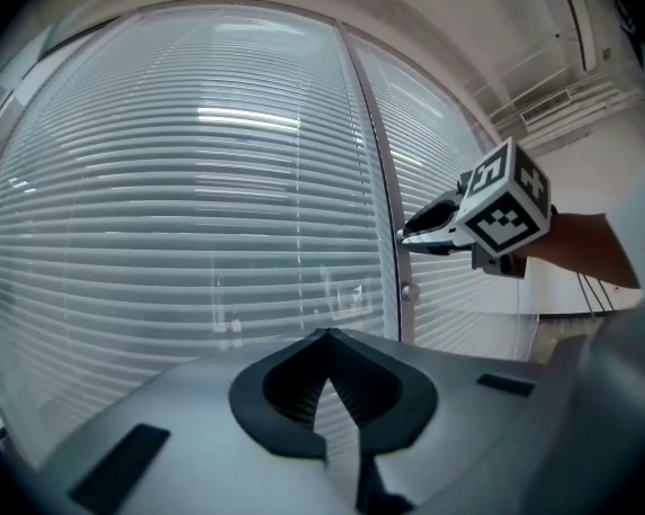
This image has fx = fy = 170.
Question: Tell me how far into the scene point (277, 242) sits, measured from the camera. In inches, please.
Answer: 7.3 in

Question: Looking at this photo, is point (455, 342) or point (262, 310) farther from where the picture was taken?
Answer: point (455, 342)

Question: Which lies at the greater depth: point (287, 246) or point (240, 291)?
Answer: point (287, 246)

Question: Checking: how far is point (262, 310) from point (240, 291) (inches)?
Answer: 1.2 in

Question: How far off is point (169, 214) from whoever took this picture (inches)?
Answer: 5.4 in

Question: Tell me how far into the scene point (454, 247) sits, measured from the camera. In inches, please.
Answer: 7.4 in

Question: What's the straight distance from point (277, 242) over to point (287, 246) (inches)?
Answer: 0.5 in

